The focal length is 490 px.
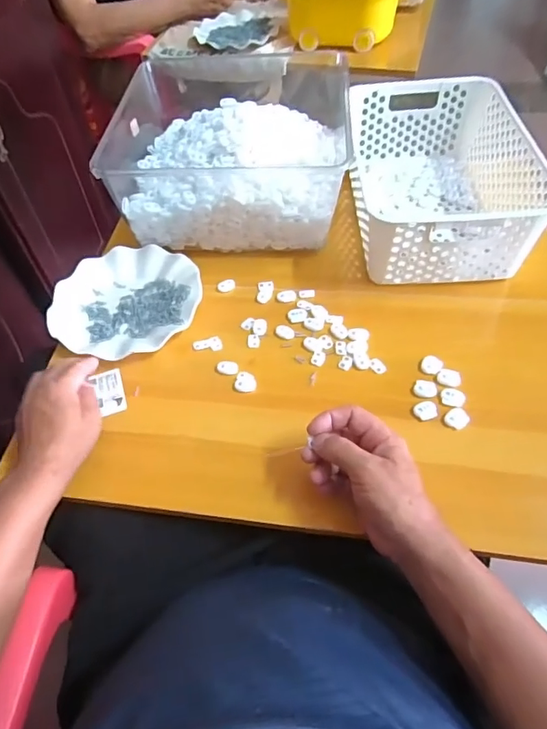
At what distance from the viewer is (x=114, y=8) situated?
3.566 feet

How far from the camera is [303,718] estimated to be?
264 mm

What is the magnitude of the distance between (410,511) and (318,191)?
413 mm

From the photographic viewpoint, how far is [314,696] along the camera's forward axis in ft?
0.90

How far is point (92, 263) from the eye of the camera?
642 mm

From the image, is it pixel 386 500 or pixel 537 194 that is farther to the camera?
pixel 537 194

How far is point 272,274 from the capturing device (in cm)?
64.0

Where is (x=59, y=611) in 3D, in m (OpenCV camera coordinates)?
(-0.198, 0.228, 0.440)

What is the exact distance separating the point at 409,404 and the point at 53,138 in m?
0.89

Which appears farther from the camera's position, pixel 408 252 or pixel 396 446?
pixel 408 252

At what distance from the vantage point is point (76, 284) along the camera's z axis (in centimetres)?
62.1

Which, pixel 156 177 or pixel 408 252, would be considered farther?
pixel 156 177

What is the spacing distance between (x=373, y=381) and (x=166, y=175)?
1.213 ft

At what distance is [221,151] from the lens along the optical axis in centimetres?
60.4

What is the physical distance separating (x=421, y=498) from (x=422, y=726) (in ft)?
0.47

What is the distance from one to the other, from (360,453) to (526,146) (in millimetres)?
447

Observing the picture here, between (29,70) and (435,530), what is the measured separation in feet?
3.26

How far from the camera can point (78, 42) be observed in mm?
1091

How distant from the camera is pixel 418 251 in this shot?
0.56 m

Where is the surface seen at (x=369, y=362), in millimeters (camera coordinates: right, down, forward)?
(105, -2, 544)

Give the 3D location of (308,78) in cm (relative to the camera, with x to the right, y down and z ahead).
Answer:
(8.6, -72.1, 123.2)

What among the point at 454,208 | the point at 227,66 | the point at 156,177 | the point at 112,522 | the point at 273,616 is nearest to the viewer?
the point at 273,616

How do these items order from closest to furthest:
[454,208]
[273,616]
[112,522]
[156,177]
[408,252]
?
1. [273,616]
2. [112,522]
3. [408,252]
4. [156,177]
5. [454,208]
